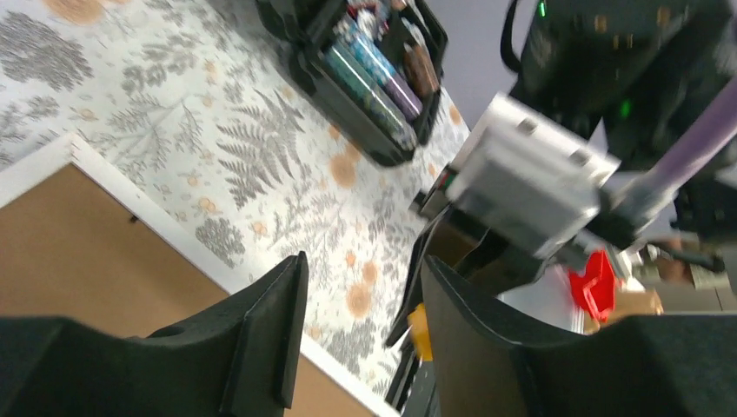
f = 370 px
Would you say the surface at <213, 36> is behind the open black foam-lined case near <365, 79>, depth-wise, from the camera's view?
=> no
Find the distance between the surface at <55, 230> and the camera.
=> 25.9cm, roughly.
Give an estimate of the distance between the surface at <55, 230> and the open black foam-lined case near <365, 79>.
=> Just about 35.9cm.
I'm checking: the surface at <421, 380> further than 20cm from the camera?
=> yes
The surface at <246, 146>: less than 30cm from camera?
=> no
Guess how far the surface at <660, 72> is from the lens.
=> 17.3cm.
